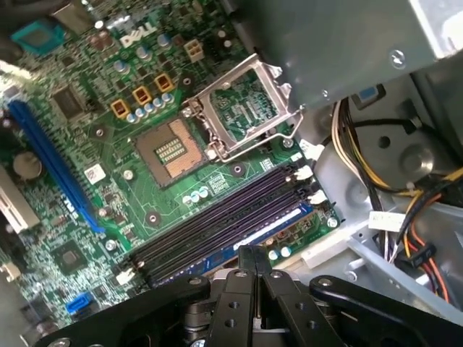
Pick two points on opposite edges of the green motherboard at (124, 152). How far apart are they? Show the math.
Real size ≈ 15.7 cm
Endpoints: (43, 55), (181, 221)
Apparent size = sqrt((181 - 43)^2 + (221 - 55)^2) = 216 px
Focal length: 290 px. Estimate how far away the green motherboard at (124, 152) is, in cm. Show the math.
Depth = focal length * real size / apparent size = 290 * 15.7 / 216 = 21.1 cm
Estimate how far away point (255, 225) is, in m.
0.217
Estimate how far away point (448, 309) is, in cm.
12.8
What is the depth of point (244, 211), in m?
0.216
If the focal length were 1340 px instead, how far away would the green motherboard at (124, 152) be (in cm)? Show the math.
Depth = focal length * real size / apparent size = 1340 * 15.7 / 216 = 97.4 cm
